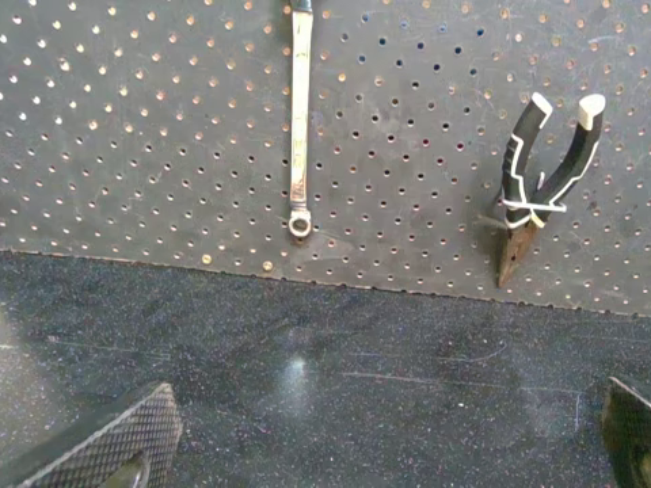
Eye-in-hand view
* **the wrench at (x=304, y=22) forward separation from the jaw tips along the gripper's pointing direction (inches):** 10
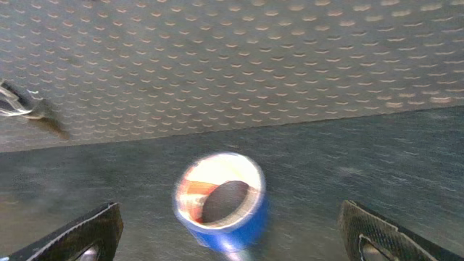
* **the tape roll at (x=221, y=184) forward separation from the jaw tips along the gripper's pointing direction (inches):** 6
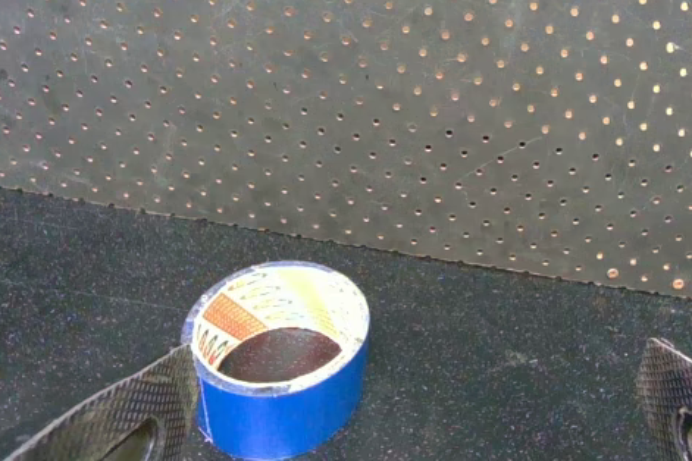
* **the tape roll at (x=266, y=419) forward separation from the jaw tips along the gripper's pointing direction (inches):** 3
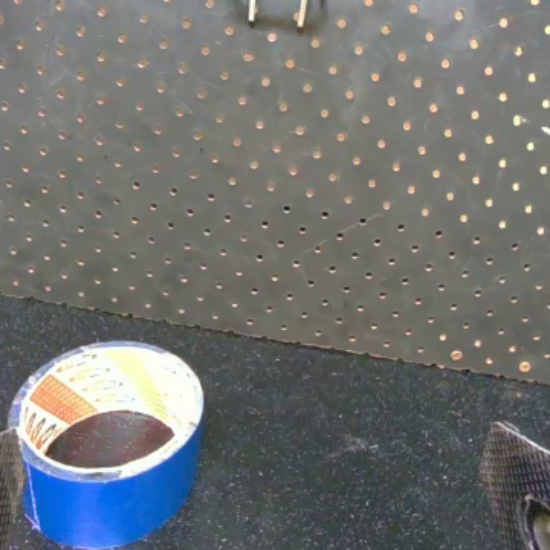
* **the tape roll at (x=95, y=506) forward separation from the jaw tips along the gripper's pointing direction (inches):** 3
